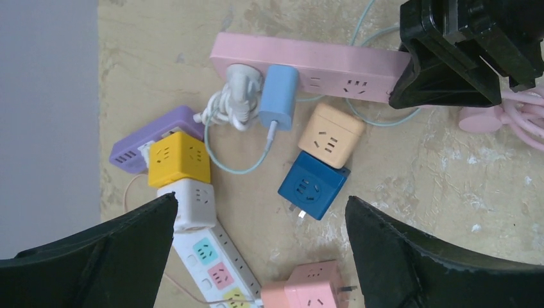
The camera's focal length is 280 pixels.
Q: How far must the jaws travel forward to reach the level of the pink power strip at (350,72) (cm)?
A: 11.2 centimetres.
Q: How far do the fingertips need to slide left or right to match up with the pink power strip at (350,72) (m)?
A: 0.067 metres right.
